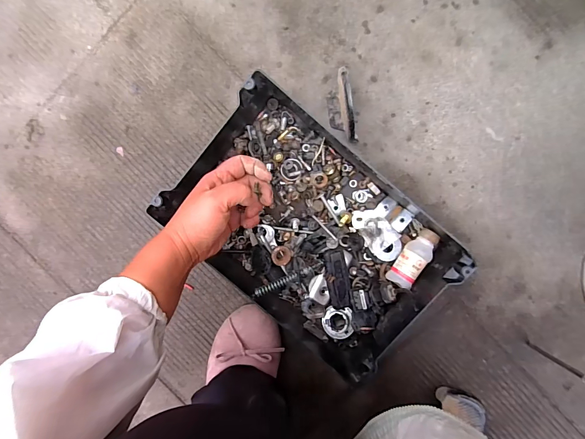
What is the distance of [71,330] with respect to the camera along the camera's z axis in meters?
0.265

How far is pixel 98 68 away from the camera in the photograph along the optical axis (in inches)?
18.15

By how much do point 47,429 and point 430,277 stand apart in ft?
1.285

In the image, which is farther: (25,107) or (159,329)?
(25,107)

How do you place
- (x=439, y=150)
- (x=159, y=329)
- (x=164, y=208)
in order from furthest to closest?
(x=439, y=150)
(x=164, y=208)
(x=159, y=329)

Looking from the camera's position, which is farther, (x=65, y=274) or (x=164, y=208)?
(x=65, y=274)

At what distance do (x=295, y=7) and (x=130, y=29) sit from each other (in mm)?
226

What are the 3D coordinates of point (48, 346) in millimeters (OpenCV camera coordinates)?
(-187, 98, 257)

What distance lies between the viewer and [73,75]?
1.515ft

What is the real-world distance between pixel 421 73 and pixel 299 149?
0.626ft

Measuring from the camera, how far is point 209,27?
45.0 centimetres

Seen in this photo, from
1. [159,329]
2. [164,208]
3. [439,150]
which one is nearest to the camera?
[159,329]

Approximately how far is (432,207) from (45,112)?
0.555m

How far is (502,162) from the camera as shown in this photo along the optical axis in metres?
0.449

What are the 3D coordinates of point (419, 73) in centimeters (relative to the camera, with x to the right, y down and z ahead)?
(16.9, -19.4, 44.5)

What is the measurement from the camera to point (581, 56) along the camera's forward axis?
1.412ft

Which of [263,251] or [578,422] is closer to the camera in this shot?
[263,251]

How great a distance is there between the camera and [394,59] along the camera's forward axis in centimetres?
44.3

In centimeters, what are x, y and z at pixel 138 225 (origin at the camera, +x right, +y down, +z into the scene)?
(-22.1, 0.9, 47.9)

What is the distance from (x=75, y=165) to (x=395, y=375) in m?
0.551

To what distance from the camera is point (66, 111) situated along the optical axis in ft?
1.540

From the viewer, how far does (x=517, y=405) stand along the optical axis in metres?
0.481

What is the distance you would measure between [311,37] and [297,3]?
0.047 meters
